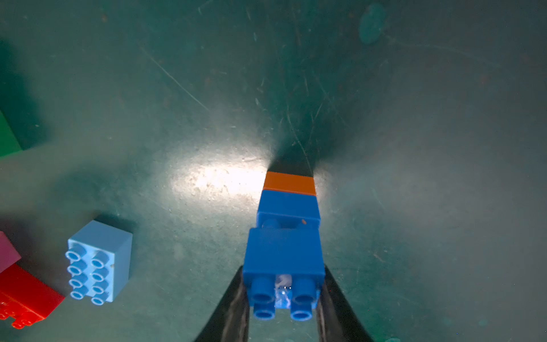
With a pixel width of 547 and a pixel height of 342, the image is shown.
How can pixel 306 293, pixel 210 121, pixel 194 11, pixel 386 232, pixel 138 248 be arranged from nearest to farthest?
pixel 306 293 < pixel 194 11 < pixel 210 121 < pixel 386 232 < pixel 138 248

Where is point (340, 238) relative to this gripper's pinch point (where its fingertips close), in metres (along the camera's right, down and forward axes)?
(0.049, 0.001, 0.055)

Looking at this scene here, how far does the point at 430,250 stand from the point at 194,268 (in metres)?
0.200

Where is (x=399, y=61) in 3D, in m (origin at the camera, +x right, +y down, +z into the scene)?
(0.063, -0.051, 0.099)

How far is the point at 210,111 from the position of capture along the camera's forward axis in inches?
4.55

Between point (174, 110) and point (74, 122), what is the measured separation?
7.1 centimetres

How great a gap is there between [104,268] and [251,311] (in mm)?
134

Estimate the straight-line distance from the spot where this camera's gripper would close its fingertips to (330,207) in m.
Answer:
0.062

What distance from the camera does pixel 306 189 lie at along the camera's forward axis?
0.366 ft

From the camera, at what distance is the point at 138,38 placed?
102mm

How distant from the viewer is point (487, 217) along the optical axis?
0.135 m

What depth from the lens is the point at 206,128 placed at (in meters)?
0.120

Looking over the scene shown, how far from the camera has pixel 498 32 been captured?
0.299 ft

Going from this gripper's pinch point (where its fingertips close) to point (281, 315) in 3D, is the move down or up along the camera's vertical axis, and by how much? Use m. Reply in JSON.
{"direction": "down", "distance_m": 0.093}

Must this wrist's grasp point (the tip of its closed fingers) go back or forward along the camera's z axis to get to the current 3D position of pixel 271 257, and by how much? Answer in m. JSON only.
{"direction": "back", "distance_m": 0.017}

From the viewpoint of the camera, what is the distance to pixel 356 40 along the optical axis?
0.096 m

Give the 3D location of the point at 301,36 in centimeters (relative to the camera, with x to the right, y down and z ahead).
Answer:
(1.2, -6.2, 9.7)

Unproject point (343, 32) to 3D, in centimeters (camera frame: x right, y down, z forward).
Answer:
(3.2, -6.3, 9.5)

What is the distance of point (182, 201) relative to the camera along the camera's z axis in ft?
0.477

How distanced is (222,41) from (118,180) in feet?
0.394

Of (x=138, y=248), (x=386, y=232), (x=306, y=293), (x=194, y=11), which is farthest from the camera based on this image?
(x=138, y=248)

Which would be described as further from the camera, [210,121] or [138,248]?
[138,248]

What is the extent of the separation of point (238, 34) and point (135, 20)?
0.054 meters

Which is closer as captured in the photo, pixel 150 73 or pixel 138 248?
pixel 150 73

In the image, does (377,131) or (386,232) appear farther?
(386,232)

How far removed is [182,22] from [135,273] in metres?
0.207

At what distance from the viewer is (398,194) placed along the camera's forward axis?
131 millimetres
